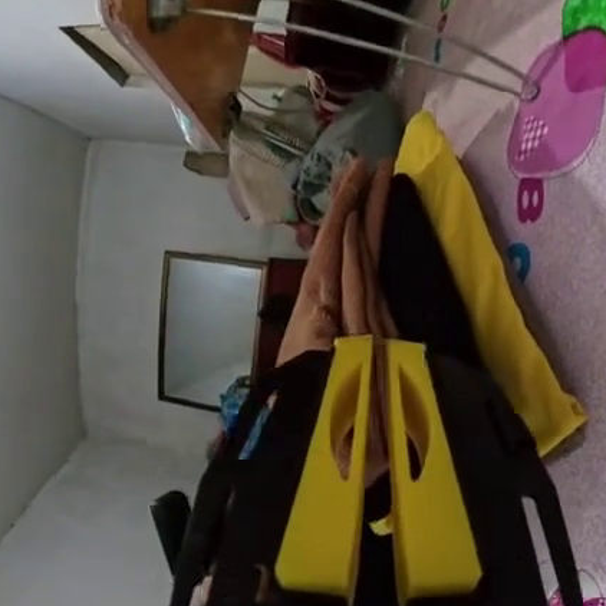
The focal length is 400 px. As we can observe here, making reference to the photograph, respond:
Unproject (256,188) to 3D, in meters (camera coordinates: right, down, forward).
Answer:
(-0.421, -0.993, 3.503)

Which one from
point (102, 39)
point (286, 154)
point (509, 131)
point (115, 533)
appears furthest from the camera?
point (115, 533)

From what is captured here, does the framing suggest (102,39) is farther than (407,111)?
Yes

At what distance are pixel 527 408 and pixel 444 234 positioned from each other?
0.196 m

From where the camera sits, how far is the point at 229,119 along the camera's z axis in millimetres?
973

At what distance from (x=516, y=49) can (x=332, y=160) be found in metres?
0.522

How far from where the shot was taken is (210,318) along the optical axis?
5.261 m

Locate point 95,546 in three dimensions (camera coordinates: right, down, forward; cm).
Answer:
(-226.8, 242.3, 350.1)

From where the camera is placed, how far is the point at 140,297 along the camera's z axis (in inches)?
208.15

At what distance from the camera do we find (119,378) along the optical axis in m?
5.493

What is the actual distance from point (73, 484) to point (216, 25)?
17.923ft

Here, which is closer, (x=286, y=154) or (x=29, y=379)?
(x=286, y=154)

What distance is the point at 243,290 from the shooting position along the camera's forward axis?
517.1cm

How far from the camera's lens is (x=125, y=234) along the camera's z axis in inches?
202.82

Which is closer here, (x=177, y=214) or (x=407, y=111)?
(x=407, y=111)

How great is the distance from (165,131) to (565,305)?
4.890 m

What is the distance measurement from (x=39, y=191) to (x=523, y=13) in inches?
194.95

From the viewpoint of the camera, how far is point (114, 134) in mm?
4612

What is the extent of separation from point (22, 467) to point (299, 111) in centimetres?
493.5

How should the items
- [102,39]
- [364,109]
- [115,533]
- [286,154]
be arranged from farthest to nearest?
[115,533] → [102,39] → [286,154] → [364,109]

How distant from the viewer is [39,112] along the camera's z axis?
143.59 inches

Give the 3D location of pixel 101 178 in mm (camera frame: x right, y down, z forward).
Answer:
(-2719, -1658, 5029)

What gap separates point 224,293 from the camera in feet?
17.047
